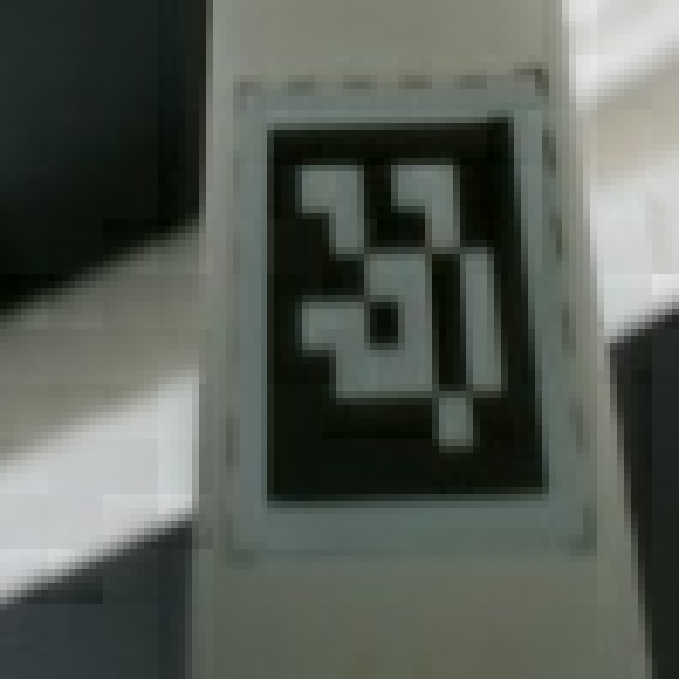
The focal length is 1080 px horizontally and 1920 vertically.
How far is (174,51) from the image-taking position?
22.5 centimetres

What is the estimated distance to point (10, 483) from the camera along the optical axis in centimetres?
22.9

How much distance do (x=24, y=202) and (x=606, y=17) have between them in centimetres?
12.6

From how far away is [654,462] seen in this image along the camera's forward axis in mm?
268

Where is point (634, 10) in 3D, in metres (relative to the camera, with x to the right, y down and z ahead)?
(0.054, -0.034, 0.197)

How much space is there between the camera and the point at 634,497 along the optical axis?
0.895ft

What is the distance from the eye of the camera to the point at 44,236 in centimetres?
24.1

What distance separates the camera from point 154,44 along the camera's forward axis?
22.4 cm

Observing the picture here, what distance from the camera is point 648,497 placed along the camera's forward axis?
27.3cm

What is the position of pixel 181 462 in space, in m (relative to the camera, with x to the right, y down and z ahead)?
(-0.033, 0.014, 0.225)

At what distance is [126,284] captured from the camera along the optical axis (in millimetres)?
245

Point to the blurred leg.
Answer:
[414, 332]
